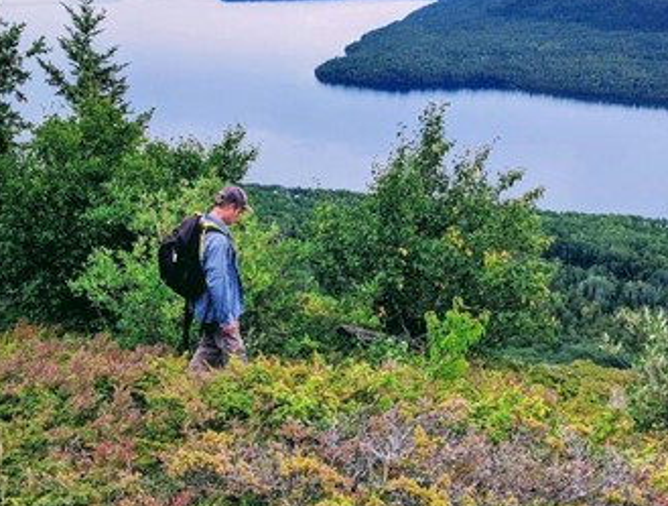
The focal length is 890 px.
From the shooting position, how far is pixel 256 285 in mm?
15105

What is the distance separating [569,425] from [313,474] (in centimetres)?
297

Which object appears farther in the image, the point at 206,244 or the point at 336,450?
the point at 206,244

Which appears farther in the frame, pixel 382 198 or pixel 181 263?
pixel 382 198

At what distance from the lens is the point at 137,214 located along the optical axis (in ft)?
58.3

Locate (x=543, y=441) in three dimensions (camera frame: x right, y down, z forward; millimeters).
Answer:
(1927, 1745, 8102)

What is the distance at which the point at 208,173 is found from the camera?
23.9 metres

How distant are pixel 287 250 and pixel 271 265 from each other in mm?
1700

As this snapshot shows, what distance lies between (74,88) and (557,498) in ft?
121

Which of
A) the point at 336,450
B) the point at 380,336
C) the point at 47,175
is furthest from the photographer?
the point at 47,175

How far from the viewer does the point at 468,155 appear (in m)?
28.1

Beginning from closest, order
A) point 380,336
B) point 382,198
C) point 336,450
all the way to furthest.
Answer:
1. point 336,450
2. point 380,336
3. point 382,198

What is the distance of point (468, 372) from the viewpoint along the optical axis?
12576 millimetres

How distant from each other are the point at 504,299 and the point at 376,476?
1880 cm

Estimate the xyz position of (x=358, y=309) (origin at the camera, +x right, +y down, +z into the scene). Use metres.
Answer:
(0.56, 1.34, 20.56)

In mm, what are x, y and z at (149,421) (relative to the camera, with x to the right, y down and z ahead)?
(-1787, 1630, 8463)

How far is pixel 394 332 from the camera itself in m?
25.6

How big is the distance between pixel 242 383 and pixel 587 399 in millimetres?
5748

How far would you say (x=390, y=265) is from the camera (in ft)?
82.1

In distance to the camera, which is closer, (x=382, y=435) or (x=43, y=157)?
(x=382, y=435)

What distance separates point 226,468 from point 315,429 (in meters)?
1.13

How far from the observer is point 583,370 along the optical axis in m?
24.4

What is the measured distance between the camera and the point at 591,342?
68947 mm
